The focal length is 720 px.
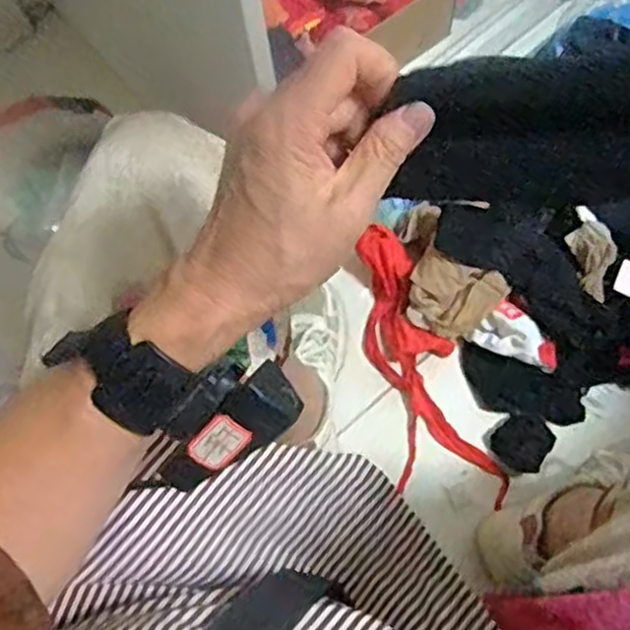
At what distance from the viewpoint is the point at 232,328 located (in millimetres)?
307

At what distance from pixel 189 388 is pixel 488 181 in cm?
15.6

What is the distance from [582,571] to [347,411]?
0.49 meters

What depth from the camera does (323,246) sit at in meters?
0.30

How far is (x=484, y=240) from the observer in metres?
0.87

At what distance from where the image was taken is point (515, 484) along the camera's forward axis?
0.87 metres

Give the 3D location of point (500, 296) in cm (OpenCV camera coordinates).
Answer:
(22.9, -2.3, 88.7)

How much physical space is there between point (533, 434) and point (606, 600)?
490 mm

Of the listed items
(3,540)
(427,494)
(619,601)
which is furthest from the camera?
(427,494)

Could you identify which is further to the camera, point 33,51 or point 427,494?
point 33,51

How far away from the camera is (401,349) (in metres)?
0.90

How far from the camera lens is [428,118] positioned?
30.2 centimetres

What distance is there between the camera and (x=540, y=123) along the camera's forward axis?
11.12 inches

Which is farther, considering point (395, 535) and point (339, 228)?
point (395, 535)

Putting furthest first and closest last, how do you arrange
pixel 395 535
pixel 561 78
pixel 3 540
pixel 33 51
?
pixel 33 51 > pixel 395 535 > pixel 3 540 > pixel 561 78

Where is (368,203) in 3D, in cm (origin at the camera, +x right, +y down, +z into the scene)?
(2.3, -4.7, 30.1)

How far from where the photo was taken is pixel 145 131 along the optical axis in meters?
0.47

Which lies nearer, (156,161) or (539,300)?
(156,161)

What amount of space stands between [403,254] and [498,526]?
13.42 inches

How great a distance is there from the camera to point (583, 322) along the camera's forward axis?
87.6 cm

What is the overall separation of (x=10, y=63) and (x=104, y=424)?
1.03 metres

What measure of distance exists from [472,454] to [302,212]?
0.67 metres

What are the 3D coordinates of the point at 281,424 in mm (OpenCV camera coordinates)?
(-16, 51, 339)
